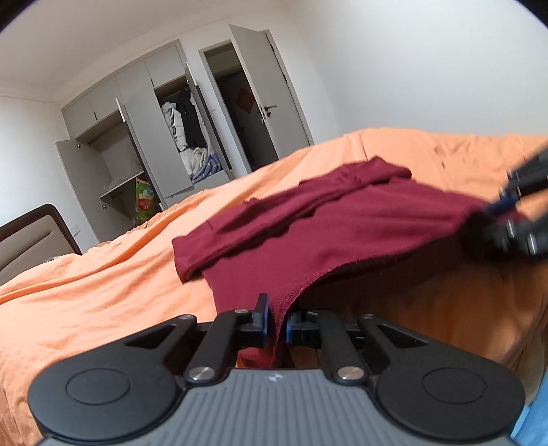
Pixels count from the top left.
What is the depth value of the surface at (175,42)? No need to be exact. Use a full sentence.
Seen from the camera, the surface at (175,42) lies at a depth of 224cm.

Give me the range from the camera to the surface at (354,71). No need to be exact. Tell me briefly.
The surface at (354,71) lies at roughly 206cm from the camera.

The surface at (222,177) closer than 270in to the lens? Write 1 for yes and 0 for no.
1

